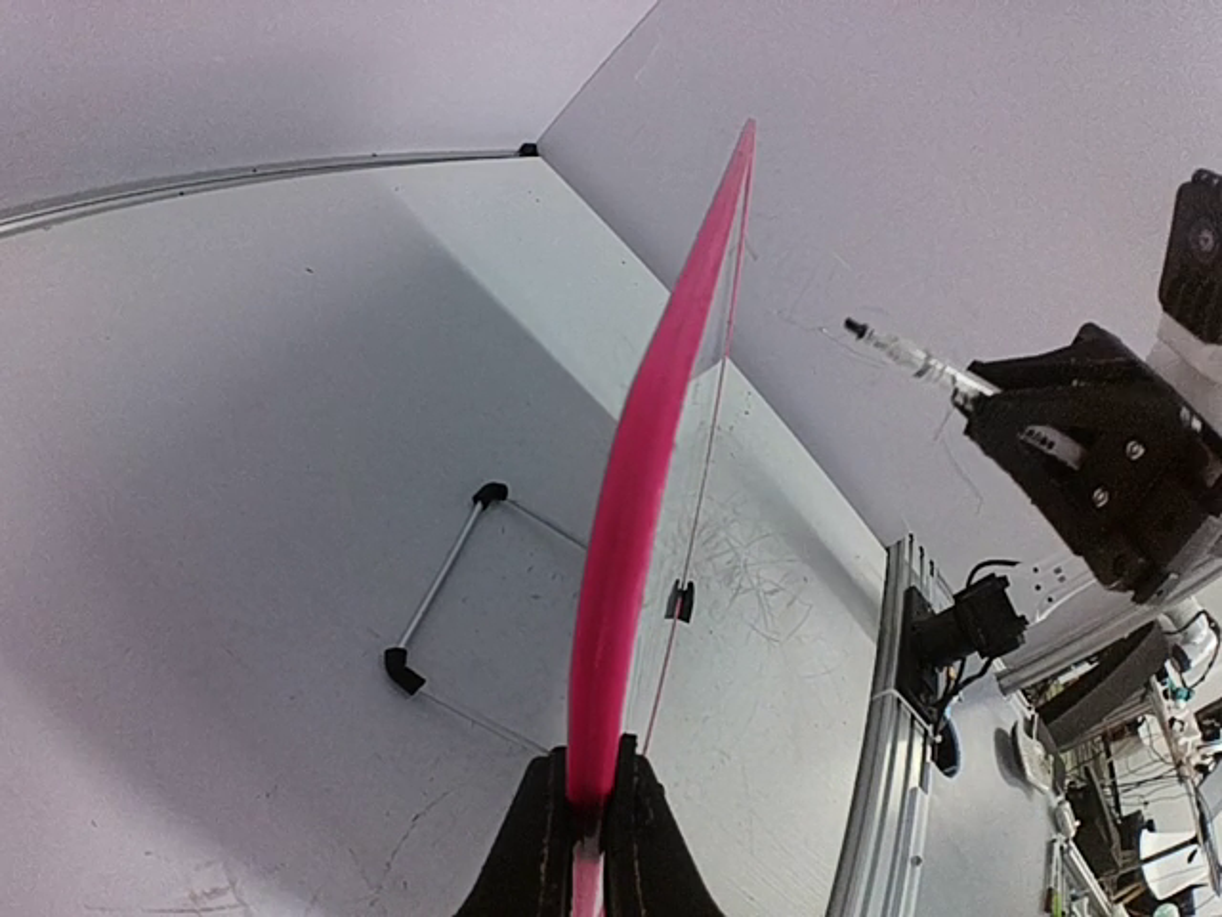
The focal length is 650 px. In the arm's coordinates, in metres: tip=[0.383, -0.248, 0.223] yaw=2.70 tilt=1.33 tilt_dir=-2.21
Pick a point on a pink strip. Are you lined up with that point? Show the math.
Pink strip: pixel (634, 482)
Where the gripper would land if lowered vertically: (284, 869)
Offset right in the image ≈ -0.029 m (measured in the arm's xy plane; from this camera angle, the point appears right of the landing spot)
Offset up in the image ≈ 0.014 m
Image right, in the arm's axes = (cos(yaw), sin(yaw)) = (cos(2.70), sin(2.70)) = (-0.904, 0.427)
Image up, in the arm's axes = (-sin(yaw), cos(yaw)) = (-0.427, -0.904)
Move = offset right × image right + offset up × image up = -0.029 × (-0.904, 0.427) + 0.014 × (-0.427, -0.904) = (0.020, -0.025) m
New position = tip + move = (0.383, -0.248) + (0.020, -0.025) = (0.403, -0.273) m
Length of the move = √(0.020² + (-0.025)²) = 0.032 m
Lined up (within 0.02 m)? 0.032 ≥ 0.02, so no
